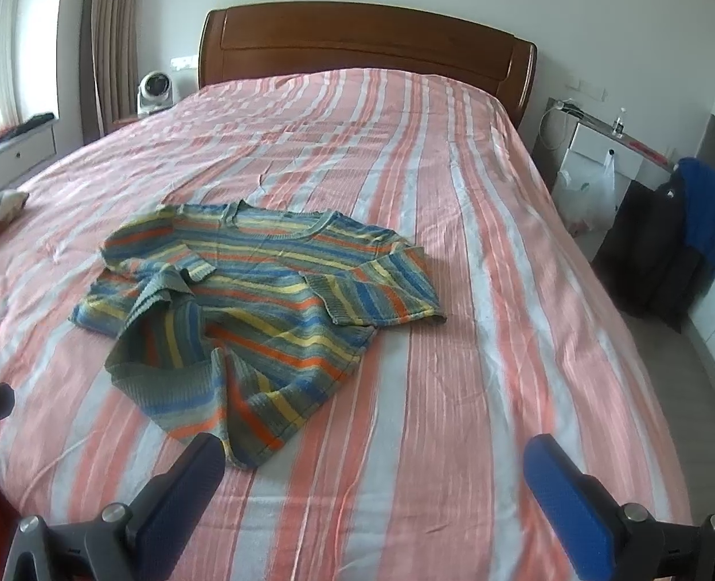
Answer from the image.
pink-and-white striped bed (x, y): [482, 400]
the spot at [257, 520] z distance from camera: 21 cm
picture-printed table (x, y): picture-printed table not visible
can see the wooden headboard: yes
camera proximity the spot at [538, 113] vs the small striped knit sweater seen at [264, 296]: the small striped knit sweater seen at [264, 296]
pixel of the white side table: [602, 153]
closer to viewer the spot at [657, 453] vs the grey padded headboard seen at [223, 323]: not in frame
